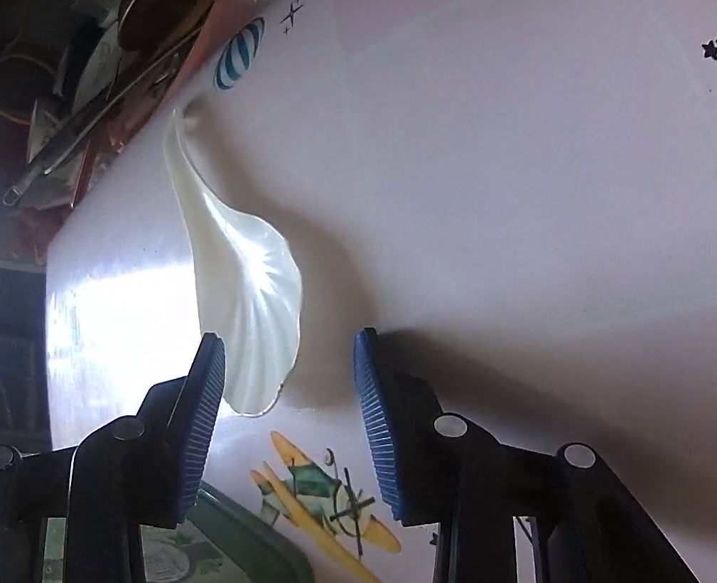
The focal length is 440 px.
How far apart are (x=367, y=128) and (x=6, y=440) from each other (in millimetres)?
1607

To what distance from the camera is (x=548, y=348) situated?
0.08 meters

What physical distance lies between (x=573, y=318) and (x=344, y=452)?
0.07 meters

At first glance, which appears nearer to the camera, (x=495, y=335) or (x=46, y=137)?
(x=495, y=335)

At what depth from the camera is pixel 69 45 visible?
0.68 m

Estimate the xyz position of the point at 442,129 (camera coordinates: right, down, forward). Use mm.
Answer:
(21, -38, 98)

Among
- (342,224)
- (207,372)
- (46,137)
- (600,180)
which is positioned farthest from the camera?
(46,137)

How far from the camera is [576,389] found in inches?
3.00

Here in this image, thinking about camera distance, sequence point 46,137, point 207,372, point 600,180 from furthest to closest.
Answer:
point 46,137 → point 207,372 → point 600,180

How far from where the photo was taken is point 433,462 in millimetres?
75

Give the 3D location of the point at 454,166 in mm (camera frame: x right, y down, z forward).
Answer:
(23, -28, 96)

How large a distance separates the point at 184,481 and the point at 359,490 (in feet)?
0.19

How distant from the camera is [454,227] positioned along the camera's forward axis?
3.79 inches

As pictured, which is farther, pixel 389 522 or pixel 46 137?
pixel 46 137

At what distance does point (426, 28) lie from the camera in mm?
101

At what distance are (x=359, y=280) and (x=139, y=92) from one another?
36.2cm

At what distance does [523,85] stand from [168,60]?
1.226ft

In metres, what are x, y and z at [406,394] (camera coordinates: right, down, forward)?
(0.010, 0.022, 0.090)

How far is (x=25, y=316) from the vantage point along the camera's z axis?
3.727 feet

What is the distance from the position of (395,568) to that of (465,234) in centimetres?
8.7

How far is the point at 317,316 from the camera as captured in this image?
0.413 feet

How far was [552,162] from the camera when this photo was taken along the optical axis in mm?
80

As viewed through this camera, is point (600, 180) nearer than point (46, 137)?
Yes
